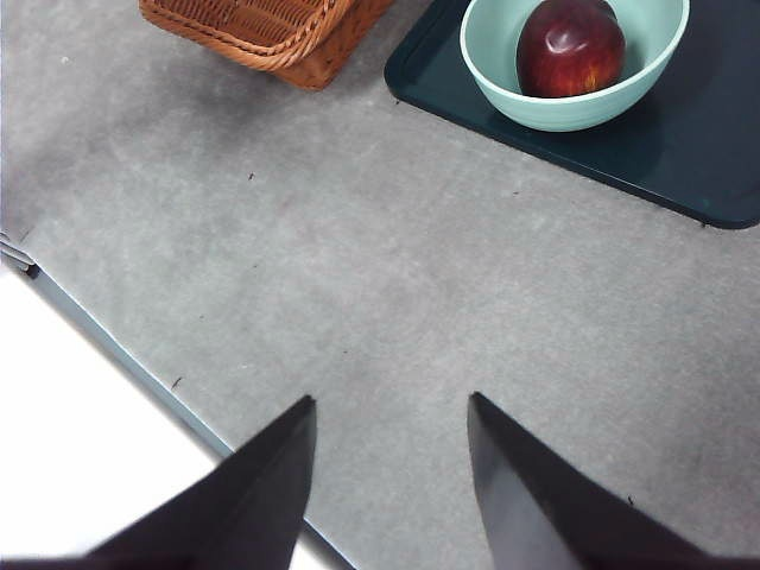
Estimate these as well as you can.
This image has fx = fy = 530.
Relative to the end effector, the basket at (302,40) falls on the left.
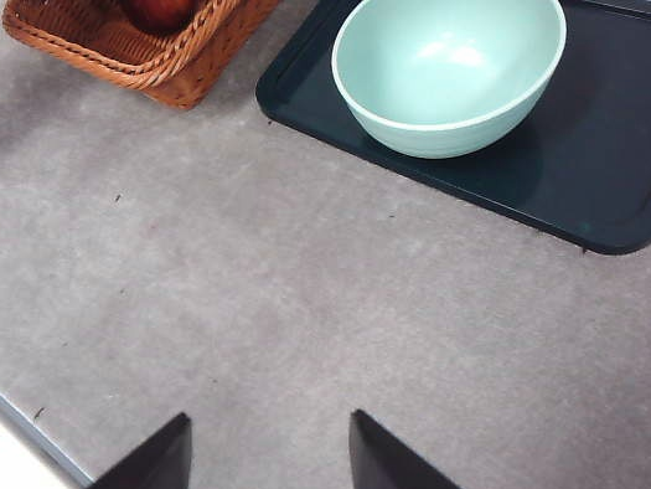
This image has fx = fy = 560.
Relative to the end effector, the teal bowl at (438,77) falls on the right.
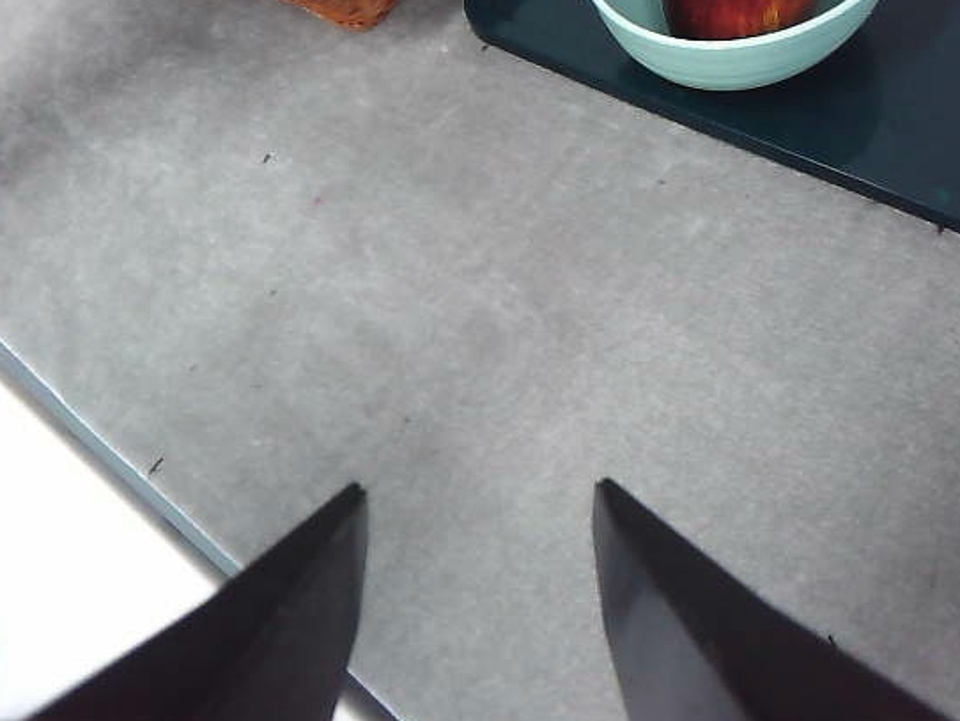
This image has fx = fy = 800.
Relative to the end effector, the dark tray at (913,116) falls on the right.
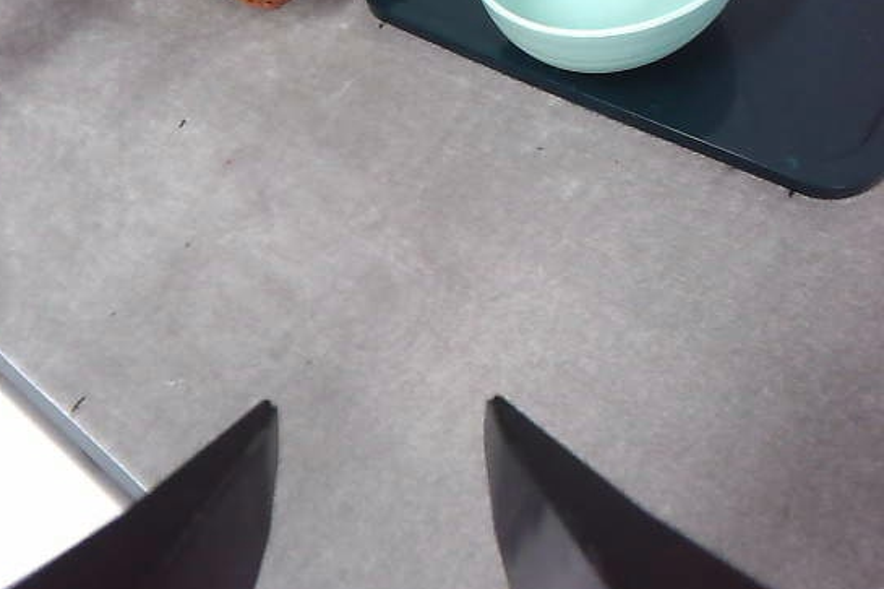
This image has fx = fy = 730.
Relative to the end effector, the black tray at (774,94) falls on the right.
